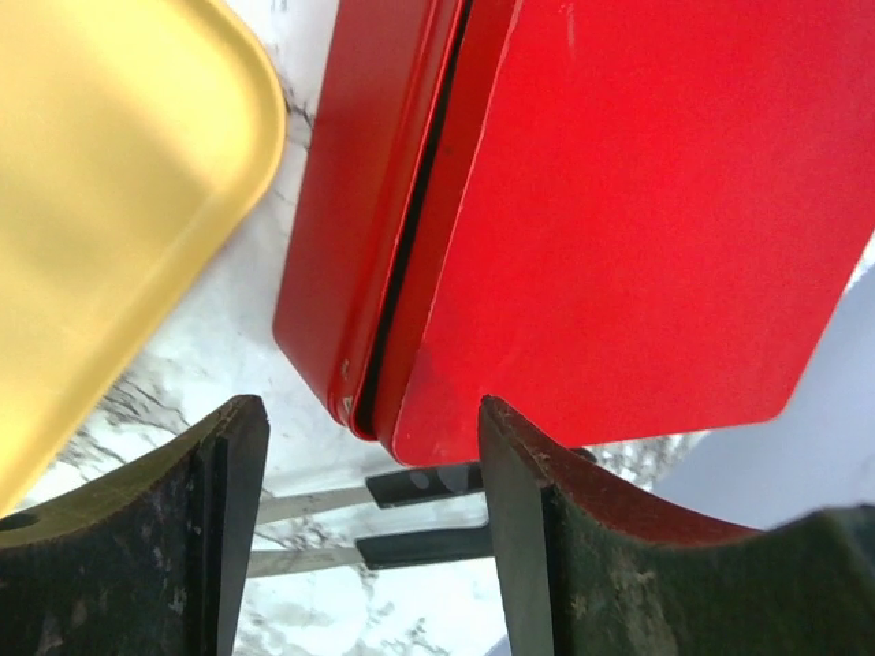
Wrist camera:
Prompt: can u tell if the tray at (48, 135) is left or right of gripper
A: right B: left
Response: B

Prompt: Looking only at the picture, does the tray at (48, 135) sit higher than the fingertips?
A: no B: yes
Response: B

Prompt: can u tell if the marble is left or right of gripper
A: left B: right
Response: A

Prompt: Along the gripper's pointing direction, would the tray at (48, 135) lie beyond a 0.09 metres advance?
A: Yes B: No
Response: B

